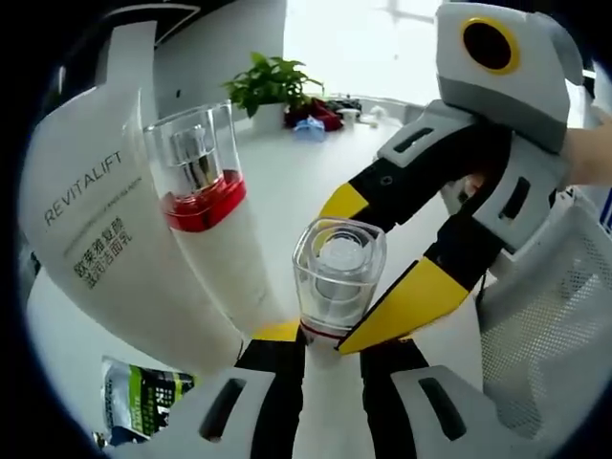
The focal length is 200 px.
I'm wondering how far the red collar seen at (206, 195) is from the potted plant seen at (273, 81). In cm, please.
80.3
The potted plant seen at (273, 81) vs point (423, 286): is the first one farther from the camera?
yes
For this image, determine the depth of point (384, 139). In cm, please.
69.5
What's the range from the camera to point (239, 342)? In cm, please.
11.0
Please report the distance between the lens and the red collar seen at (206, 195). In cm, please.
7.1
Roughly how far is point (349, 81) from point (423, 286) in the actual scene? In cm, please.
221.7
